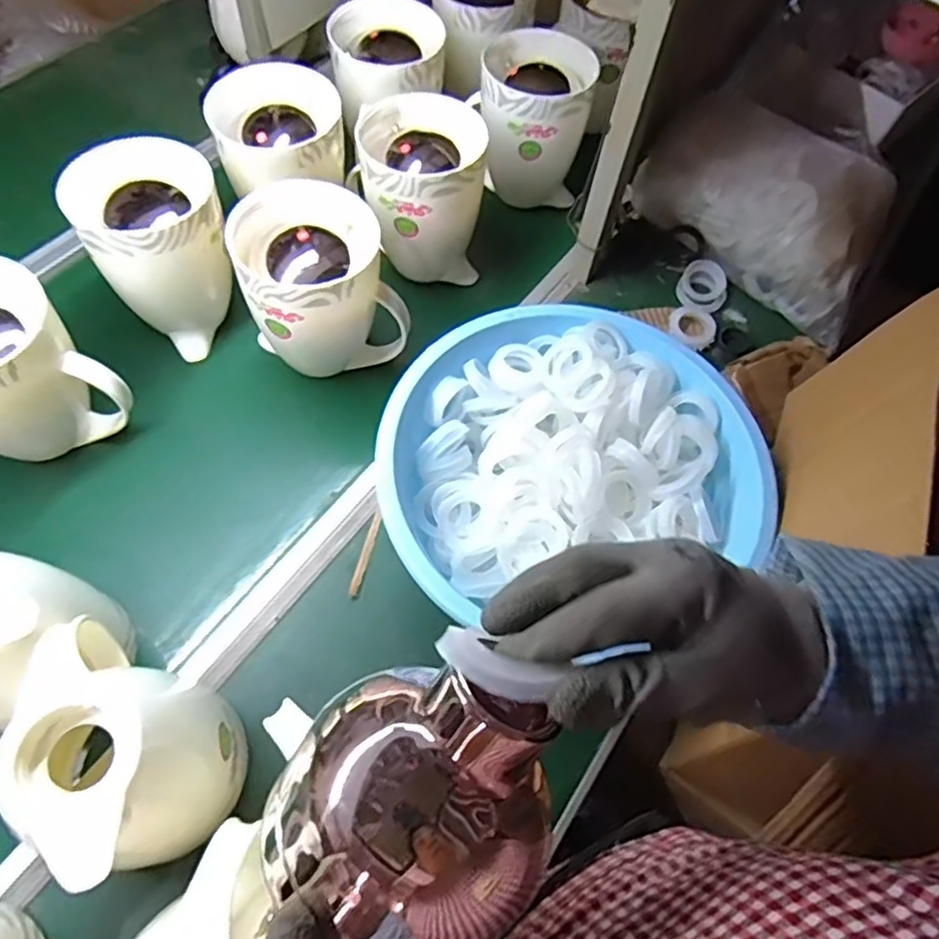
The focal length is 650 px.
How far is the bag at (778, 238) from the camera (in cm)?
90.0
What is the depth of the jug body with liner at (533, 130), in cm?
91.9
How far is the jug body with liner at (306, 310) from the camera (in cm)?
74.0
